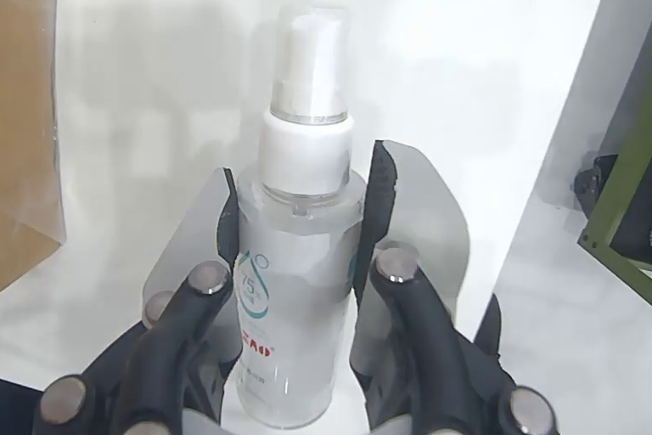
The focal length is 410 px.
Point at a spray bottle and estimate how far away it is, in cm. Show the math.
Position in the image: (300, 198)
Endpoints: (240, 210), (360, 224)
Span in the image = √((360 − 240)² + (224 − 210)²) = 121 px
Physical span ≈ 3.2 cm
Depth = focal length × physical span / span in the image = 410 × 3.2 / 121 = 10.8 cm
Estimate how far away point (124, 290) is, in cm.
19.9
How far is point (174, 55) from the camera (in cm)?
16.1
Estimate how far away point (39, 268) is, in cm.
20.1
